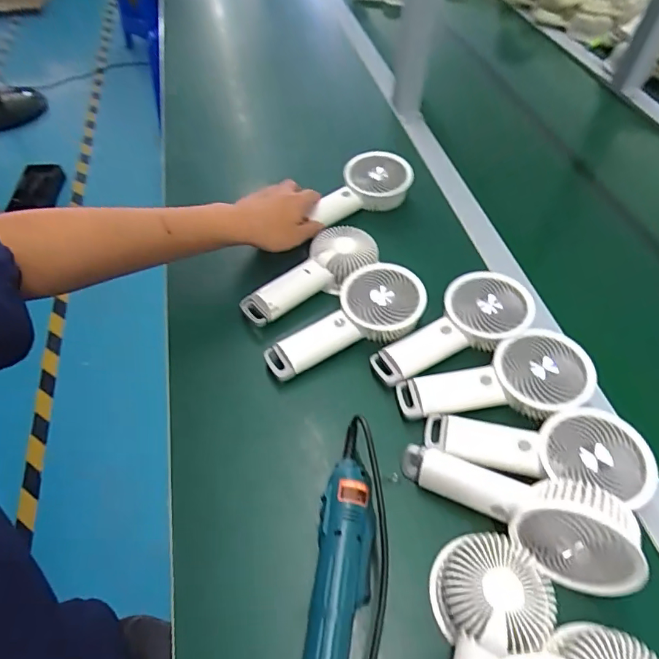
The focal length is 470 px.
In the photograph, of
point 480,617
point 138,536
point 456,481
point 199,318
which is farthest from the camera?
point 138,536

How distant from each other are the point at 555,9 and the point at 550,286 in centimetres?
67.5

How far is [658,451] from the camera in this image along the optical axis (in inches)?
52.77

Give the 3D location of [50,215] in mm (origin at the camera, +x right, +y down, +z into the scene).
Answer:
(-262, -107, 442)

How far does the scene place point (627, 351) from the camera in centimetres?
127.5

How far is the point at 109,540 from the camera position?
1080mm

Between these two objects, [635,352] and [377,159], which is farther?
[635,352]

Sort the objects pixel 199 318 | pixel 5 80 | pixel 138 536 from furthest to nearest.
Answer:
pixel 5 80, pixel 138 536, pixel 199 318

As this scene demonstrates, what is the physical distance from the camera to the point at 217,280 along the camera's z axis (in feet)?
2.020

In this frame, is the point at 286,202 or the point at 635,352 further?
the point at 635,352

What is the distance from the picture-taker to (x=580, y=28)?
1.087 m

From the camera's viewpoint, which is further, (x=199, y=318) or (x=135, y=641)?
(x=199, y=318)

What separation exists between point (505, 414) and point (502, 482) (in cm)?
8.9

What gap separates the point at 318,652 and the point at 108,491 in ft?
3.120

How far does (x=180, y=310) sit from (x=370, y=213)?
28.8 centimetres

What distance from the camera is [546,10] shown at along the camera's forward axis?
1.149 m

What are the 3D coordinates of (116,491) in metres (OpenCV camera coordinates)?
(-0.501, 0.381, 1.109)

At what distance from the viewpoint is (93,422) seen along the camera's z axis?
1149 mm

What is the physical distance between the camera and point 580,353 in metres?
0.466

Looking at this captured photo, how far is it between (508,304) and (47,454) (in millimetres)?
1141

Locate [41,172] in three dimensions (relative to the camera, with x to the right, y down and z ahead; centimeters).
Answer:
(-104.6, -56.9, 171.7)

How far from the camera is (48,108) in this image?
188.5 cm

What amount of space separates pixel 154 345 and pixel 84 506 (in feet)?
1.368
